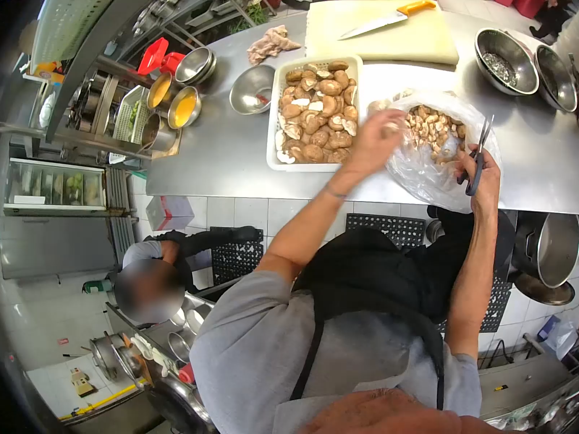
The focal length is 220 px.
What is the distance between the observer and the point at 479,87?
1.222ft

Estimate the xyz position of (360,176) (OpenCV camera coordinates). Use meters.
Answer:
(0.116, -0.066, 0.351)

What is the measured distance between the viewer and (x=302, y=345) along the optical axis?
0.673ft

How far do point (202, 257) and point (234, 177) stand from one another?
3.694 feet

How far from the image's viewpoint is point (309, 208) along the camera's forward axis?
0.391 meters

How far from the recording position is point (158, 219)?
1.503 m

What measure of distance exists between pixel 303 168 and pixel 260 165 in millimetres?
219

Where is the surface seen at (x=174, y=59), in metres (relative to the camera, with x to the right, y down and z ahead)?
(-0.508, -0.653, 0.677)

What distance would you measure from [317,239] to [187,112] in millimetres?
732

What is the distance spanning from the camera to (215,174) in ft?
2.378

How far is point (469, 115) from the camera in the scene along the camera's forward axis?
0.320m

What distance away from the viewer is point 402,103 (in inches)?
15.14

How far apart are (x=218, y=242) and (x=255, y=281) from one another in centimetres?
142.9

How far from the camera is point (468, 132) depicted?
0.354 metres

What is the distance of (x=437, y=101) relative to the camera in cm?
36.3

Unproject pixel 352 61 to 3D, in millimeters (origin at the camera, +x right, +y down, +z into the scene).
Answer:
(151, -396, 449)
